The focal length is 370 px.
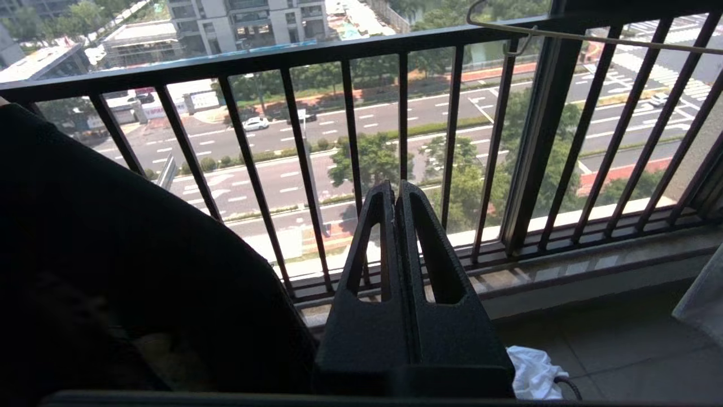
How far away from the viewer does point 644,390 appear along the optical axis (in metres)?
1.264

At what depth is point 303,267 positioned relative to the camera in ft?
4.352

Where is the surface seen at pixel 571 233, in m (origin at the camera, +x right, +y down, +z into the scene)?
(0.813, 0.097, 1.418)

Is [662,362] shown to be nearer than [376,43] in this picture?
No

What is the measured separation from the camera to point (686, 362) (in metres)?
1.320

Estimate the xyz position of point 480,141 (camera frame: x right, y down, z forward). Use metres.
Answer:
(0.358, -0.202, 1.105)

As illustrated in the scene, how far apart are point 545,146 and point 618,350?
88.3 cm

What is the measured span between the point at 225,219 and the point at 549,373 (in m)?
1.015

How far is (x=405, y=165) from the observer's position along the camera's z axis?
3.622 ft

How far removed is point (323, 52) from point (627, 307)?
1.565 meters

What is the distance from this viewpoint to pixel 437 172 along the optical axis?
1.144 m

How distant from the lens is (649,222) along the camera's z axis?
4.791 feet

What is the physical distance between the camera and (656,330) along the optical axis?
1.429 meters

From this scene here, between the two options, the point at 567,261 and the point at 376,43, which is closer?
the point at 376,43

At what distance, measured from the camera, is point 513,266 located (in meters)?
1.383

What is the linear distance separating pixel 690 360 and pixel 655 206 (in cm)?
57.6

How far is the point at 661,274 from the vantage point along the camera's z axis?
1470mm

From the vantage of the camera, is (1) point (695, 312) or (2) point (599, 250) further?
(2) point (599, 250)

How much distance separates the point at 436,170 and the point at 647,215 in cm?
95.1

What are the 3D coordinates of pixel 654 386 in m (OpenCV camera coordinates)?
(1.021, 0.622, 1.268)

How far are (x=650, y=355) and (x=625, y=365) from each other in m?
0.111
